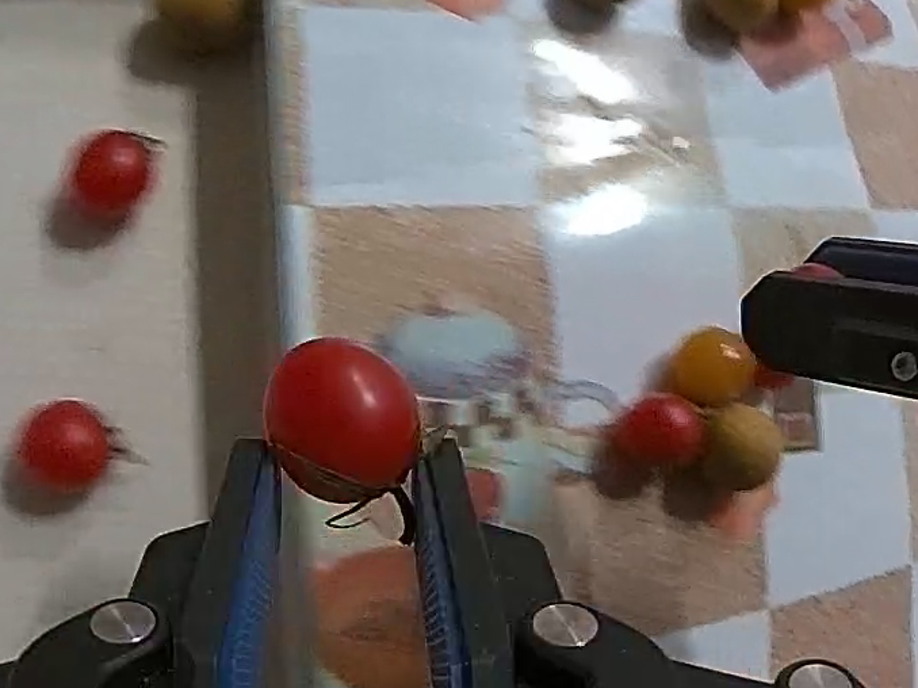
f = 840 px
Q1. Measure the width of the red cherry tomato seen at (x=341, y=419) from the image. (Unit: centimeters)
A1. 2.2 cm

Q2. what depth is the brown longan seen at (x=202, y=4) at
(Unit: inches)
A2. 8.3 in

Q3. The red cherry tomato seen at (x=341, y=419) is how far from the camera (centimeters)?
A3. 11.2 cm

